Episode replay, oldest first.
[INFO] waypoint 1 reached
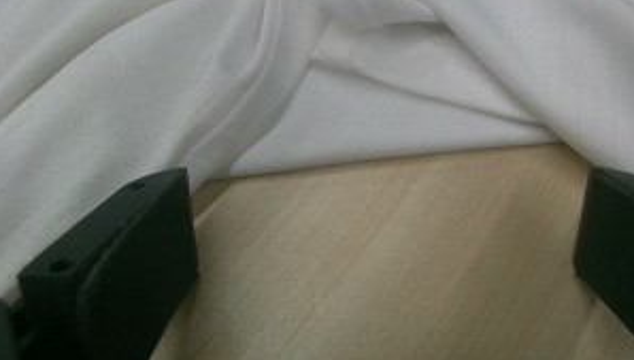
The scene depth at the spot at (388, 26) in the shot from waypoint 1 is 119 mm.
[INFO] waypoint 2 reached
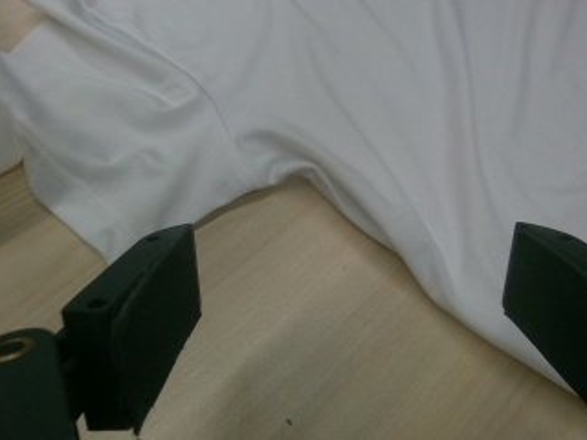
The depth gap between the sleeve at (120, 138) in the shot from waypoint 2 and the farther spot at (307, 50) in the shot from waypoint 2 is 50 mm.
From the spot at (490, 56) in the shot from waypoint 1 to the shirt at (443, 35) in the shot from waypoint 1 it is 17 mm.
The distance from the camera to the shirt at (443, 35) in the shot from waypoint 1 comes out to 112 mm.
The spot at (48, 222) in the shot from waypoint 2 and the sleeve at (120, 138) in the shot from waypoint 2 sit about 51 mm from each other.
